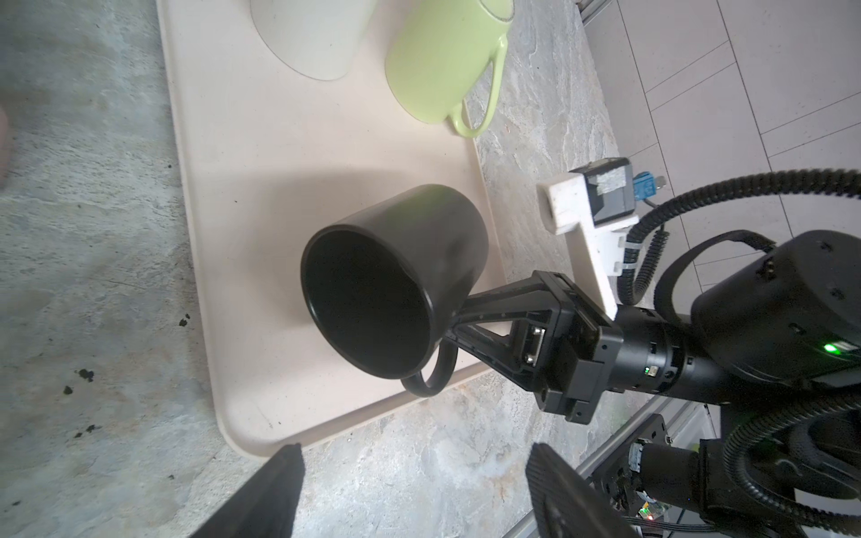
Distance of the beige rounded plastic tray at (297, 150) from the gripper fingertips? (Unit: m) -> My estimate: 0.228 m.
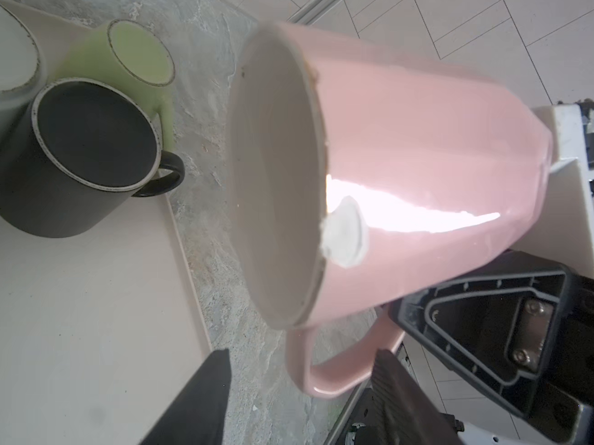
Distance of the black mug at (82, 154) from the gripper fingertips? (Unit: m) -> My estimate: 0.183 m.
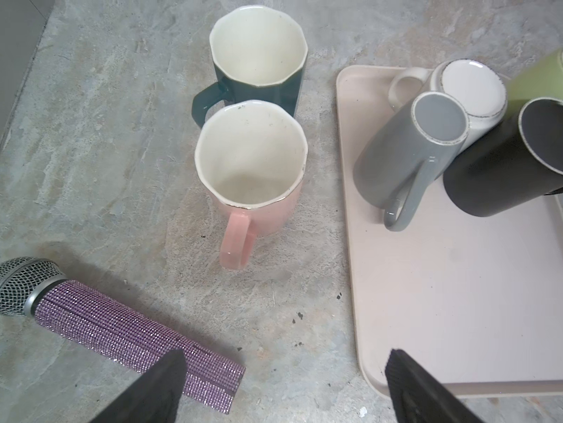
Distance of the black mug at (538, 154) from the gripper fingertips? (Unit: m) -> My estimate: 0.268 m.
